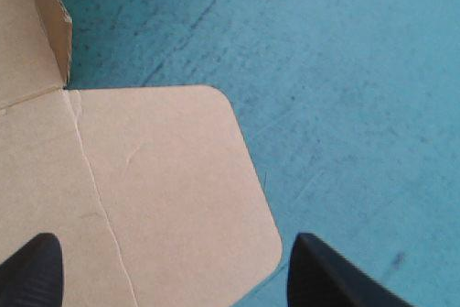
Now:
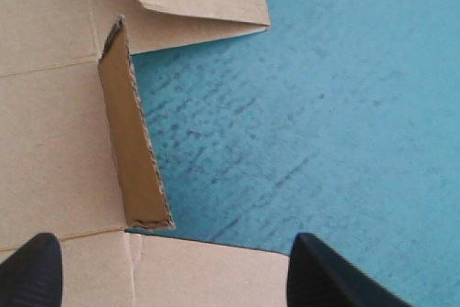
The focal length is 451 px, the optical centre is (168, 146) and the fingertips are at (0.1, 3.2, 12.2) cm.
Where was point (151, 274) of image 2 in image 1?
[93, 122]
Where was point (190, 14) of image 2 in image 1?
out of view
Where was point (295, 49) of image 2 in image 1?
out of view
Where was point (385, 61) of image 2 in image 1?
out of view
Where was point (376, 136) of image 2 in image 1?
out of view
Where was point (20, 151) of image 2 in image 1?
out of view
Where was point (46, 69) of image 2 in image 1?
out of view
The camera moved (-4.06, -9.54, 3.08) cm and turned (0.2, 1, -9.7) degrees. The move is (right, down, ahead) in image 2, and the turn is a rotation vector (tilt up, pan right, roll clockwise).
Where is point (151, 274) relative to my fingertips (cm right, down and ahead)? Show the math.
In image 1: (93, 122)
Lens distortion: small
Corrected for the turn = (93, 122) rotated by (-0.2, -1, 9.7) degrees = (90, 111)
Shift in y = 111 − 274 = -163 px
Pixels from centre = 111 − 146 = -35 px
Depth = (focal length × move down − pixels from centre × move ahead) / shift = (451 × (-9.54) − (-35) × 3.08) / (-163) = (-4302.54 − (-107.8)) / (-163) = -4194.74 / (-163) = 25.7 cm
Right of the camera = (x − centre x) × depth / focal length = (151 − 168) × 25.7 / 451 = -1.0 cm
Down from the camera = (y − centre y) × depth / focal length = (274 − 146) × 25.7 / 451 = 7.3 cm
From the fingertips = (right, down, depth) − fingertips = (-1.0, 7.3, 25.7) − (0.1, 3.2, 12.2) = (-1.1, 4.1, 13.5) cm
Between the fingers? no
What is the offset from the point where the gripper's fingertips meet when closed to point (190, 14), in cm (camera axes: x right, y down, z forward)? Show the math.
In image 1: out of view, so can't triangulate
Depth ≈ 21.9 cm
Right of the camera = (x − centre x) × depth / focal length = (190 − 168) × 21.9 / 451 = 1.1 cm
Down from the camera = (y − centre y) × depth / focal length = (14 − 146) × 21.9 / 451 = -6.4 cm
From the fingertips = (right, down, depth) − fingertips = (1.1, -6.4, 21.9) − (0.1, 3.2, 12.2) = (1.0, -9.6, 9.7) cm
Between the fingers? no
